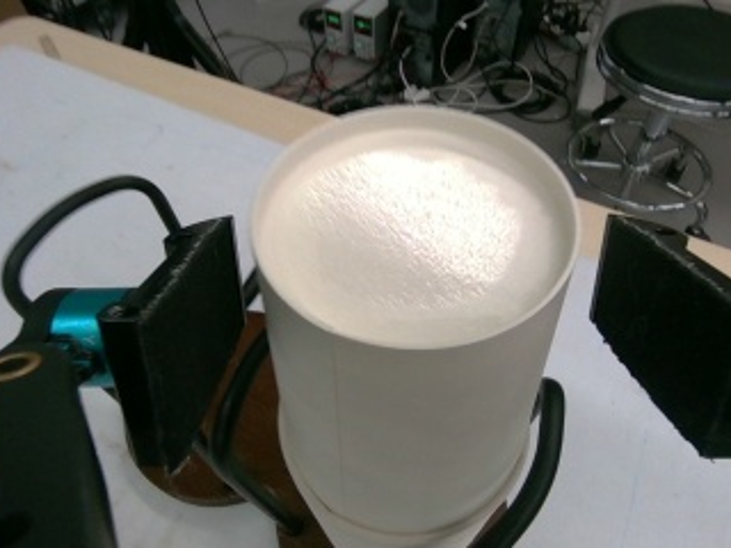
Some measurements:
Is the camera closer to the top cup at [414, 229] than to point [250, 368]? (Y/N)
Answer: Y
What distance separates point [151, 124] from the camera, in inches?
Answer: 17.1 inches
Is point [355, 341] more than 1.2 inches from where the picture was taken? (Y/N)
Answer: Y
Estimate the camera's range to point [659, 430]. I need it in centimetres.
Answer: 25.7 centimetres
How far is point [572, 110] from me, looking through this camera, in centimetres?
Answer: 146.4 centimetres
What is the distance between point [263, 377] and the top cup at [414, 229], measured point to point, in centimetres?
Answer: 20.3 centimetres
